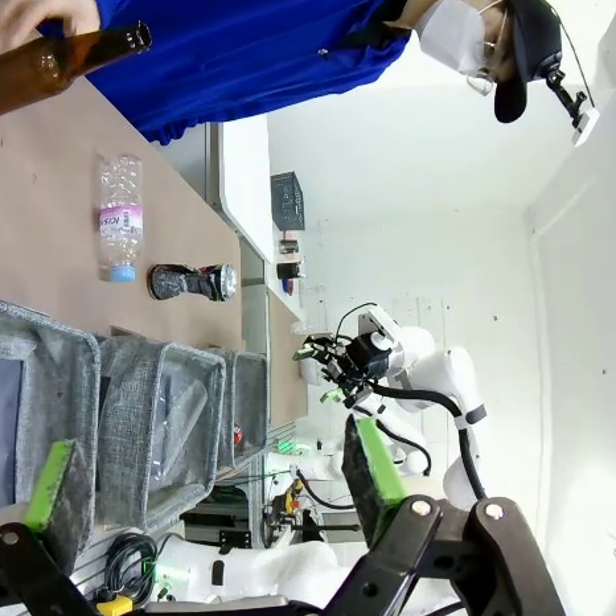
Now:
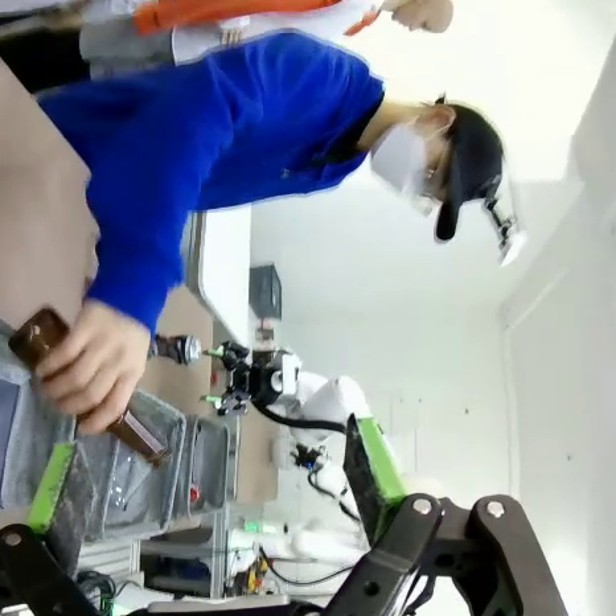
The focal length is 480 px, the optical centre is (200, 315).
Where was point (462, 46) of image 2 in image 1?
out of view
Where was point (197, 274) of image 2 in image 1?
[218, 189]
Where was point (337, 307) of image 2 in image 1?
[358, 213]
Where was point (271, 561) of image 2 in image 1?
[307, 481]
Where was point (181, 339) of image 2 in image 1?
[214, 270]
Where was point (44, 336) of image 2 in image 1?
moved
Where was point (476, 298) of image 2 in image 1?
[502, 202]
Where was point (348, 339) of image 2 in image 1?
[371, 245]
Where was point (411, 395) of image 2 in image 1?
[439, 303]
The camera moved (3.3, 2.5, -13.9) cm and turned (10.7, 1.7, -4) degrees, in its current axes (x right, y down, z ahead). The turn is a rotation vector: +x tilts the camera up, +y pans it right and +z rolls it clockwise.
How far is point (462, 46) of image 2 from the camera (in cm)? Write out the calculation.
In image 1: out of view, so can't triangulate
Depth by eye ≈ 150.8 cm
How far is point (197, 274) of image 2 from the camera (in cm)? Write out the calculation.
In image 1: (218, 189)
Lens distortion: small
Corrected for the turn = (218, 189) rotated by (-10.7, -1.7, 4) degrees = (209, 282)
Shift in x = 209 − 197 = 12 px
Pixels from centre = 209 − 200 = 9 px
Depth = (focal length × move right − pixels from centre × move ahead) ÷ shift = (480 × 3.3 − 9 × (-13.9)) ÷ 12 = (1584 − (-125.1)) ÷ 12 = 1709.1 ÷ 12 = 142.4 cm
